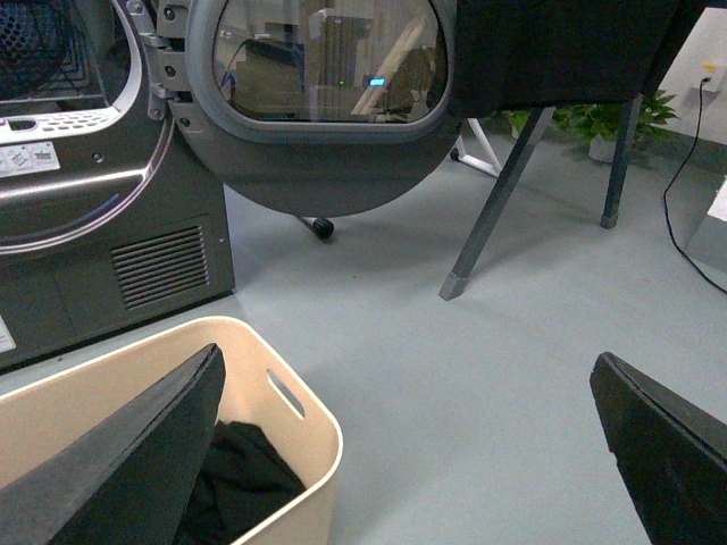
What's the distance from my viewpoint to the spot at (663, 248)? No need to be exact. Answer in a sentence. The spot at (663, 248) is at a depth of 141cm.
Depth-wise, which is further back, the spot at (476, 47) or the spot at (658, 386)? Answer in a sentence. As for the spot at (476, 47) and the spot at (658, 386), the farther away is the spot at (476, 47).
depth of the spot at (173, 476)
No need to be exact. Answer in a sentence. The spot at (173, 476) is at a depth of 8cm.
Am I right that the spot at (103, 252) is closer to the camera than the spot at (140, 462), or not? No
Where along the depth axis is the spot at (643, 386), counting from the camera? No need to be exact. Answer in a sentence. From the viewpoint of this photo, the spot at (643, 386) is 9cm away.
